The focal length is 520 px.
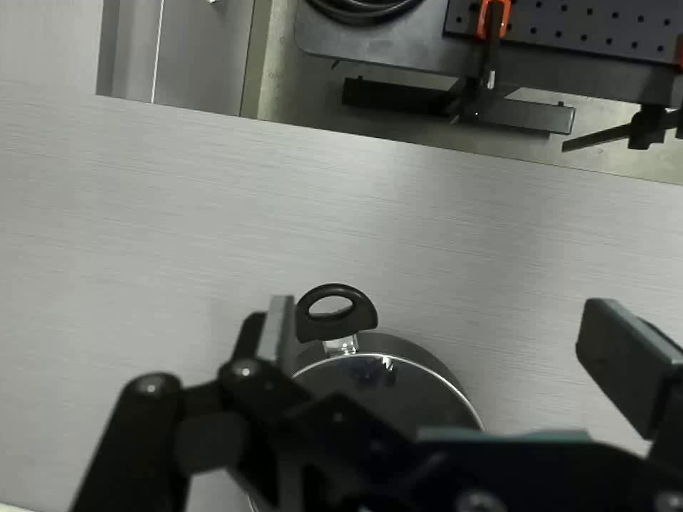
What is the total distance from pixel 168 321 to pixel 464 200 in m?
0.377

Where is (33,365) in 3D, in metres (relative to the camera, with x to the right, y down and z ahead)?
(-0.386, 0.138, 0.652)

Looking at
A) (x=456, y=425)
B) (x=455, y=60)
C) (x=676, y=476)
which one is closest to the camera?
(x=676, y=476)

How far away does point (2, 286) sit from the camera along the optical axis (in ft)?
2.100

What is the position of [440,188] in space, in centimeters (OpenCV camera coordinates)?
(11.0, -7.5, 58.6)

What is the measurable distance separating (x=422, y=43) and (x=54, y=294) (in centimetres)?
52.3

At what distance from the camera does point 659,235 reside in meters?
0.577

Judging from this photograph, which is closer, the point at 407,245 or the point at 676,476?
the point at 676,476

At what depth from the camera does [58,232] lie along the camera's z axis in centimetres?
62.5

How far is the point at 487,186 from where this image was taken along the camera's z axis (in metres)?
0.582

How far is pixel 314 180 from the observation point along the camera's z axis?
1.949ft

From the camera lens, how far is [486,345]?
0.608 m

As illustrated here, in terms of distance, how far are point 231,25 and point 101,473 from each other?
1.162m

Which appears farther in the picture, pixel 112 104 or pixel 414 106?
pixel 414 106

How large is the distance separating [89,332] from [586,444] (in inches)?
25.62

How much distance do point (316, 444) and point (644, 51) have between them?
0.605 metres

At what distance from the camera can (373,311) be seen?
0.511 metres

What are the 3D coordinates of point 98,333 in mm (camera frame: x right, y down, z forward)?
(-298, 95, 639)

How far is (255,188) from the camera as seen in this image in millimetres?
600

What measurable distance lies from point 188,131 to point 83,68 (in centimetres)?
14.1

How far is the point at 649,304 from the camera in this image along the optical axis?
23.21 inches

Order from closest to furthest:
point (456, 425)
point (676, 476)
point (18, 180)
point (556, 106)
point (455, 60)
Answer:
point (676, 476)
point (456, 425)
point (455, 60)
point (18, 180)
point (556, 106)
